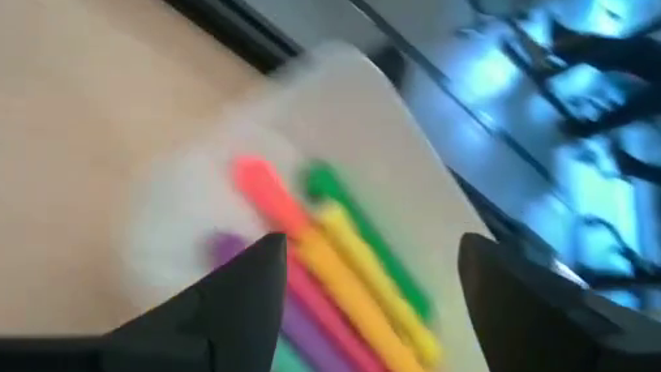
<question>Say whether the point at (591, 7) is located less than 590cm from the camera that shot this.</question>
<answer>yes</answer>
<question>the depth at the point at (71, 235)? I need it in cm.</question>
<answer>Approximately 18.0cm.</answer>
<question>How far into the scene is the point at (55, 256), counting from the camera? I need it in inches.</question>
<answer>It's roughly 6.9in from the lens.</answer>
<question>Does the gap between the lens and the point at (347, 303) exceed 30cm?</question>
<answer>no</answer>
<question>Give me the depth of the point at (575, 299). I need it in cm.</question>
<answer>Depth: 7.0cm.</answer>
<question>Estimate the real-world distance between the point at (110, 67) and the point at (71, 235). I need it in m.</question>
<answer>~0.084m</answer>
